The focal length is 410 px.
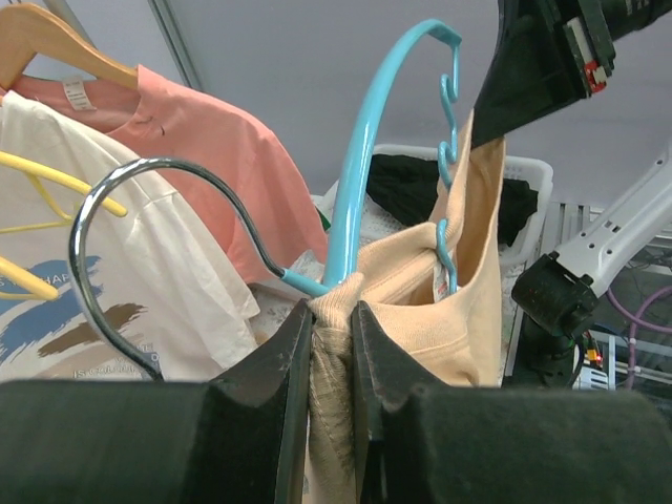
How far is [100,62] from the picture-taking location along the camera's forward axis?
0.426 meters

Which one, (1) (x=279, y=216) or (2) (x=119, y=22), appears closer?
(1) (x=279, y=216)

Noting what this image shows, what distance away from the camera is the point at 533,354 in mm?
549

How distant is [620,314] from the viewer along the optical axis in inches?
22.62

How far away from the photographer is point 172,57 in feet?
2.793

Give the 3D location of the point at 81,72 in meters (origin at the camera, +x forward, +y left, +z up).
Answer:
(0.453, 0.290, 0.208)

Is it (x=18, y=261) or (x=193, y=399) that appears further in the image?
(x=18, y=261)

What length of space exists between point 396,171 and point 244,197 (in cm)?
34.7

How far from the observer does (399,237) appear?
185mm

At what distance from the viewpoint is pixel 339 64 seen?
2.458 feet

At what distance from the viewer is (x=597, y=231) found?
461mm

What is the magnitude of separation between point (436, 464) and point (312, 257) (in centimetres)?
74.1

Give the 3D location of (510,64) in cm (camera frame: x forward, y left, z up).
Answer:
(28.4, -12.1, 13.6)

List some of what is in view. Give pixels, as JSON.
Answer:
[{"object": "hook", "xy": [158, 164]}]

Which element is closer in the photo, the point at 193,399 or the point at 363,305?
the point at 193,399

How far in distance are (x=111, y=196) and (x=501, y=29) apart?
0.357 meters

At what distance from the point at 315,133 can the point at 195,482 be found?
0.894 m

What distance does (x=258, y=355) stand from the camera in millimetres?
93
